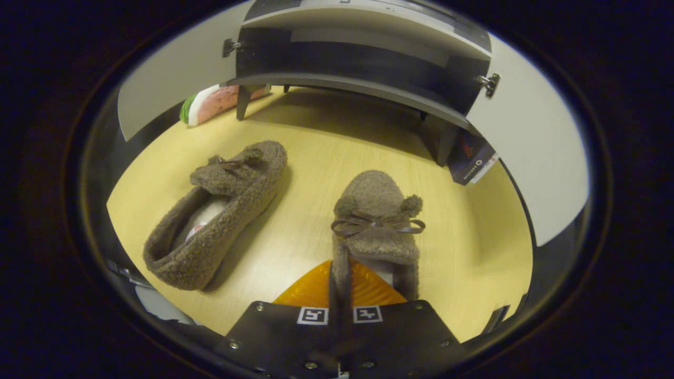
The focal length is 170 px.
Tell me how far into the scene point (470, 151) sits, measured from the camera. A rough figure will do.
22 centimeters, roughly.
Which has the lower depth value, the yellow wooden floor at (294, 158) or point (217, 263)?
Point (217, 263) sits closer.
Distance from point (297, 111) to the yellow wooden floor at (294, 158)? A rough figure will do.
Around 19 centimeters, point to point.
Taking point (323, 281) as the reference, how far behind it is point (420, 82) in depth? A rough figure will do.
Roughly 25 centimeters farther from the camera.
Need depth of point (444, 95) from the camera. A rough figure will do.
It's 31 centimeters away.
